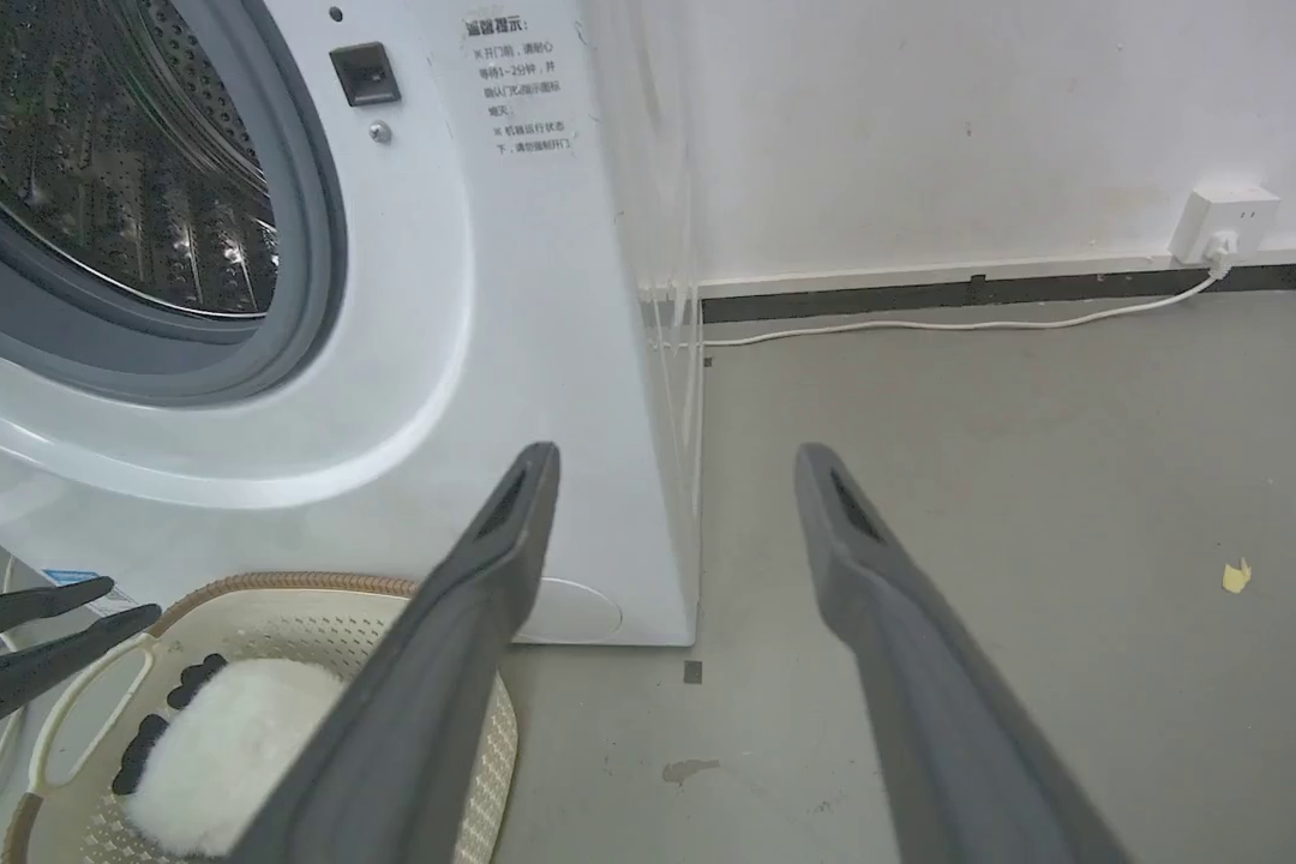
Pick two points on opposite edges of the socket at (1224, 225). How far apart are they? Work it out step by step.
Actual size ≈ 11.5 cm
Opposite edges: (1179, 225), (1272, 225)
Apparent size = 1272 − 1179 = 93 px
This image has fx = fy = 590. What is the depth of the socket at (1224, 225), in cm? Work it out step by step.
Depth = focal length × actual size ÷ apparent size = 590 × 11.5 ÷ 93 = 73.0 cm
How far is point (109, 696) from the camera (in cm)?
41.6
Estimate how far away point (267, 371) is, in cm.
35.1
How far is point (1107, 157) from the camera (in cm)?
69.9
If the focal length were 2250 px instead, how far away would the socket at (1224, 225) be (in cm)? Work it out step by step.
Depth = focal length × actual size ÷ apparent size = 2250 × 11.5 ÷ 93 = 278.2 cm
